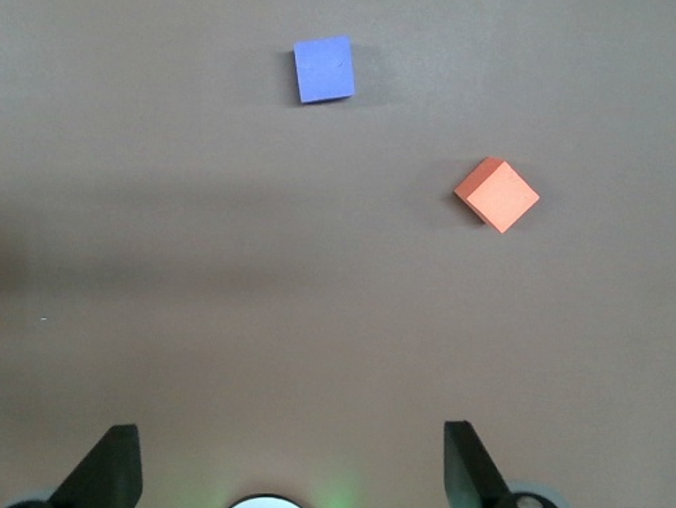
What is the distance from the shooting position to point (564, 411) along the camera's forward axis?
73.1cm

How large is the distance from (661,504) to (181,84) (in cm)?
89.7

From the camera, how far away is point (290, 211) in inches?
25.09

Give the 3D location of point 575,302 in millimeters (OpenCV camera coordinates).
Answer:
(313, 64, 688)

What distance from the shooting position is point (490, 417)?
0.73 metres

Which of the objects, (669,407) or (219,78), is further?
(669,407)

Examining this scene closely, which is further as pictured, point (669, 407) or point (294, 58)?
point (669, 407)

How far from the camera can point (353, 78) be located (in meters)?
0.54

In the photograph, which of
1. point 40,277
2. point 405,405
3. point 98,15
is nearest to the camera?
point 98,15

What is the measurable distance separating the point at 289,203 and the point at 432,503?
1.595ft

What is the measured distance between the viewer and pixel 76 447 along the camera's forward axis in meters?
0.71

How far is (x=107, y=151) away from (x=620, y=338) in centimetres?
70.5

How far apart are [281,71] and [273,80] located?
0.01 meters

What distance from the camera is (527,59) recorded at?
0.60 meters

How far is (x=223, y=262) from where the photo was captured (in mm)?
650

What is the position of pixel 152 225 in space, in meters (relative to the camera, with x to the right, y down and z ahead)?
(-0.229, -0.036, 0.633)

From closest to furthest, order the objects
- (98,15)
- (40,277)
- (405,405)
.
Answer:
(98,15) < (40,277) < (405,405)

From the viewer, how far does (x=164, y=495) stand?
0.74 meters

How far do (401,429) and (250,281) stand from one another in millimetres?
298

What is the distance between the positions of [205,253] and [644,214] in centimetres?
55.9

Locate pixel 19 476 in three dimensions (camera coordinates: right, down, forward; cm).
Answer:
(-44.9, 31.4, 72.0)

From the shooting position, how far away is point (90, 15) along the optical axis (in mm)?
568
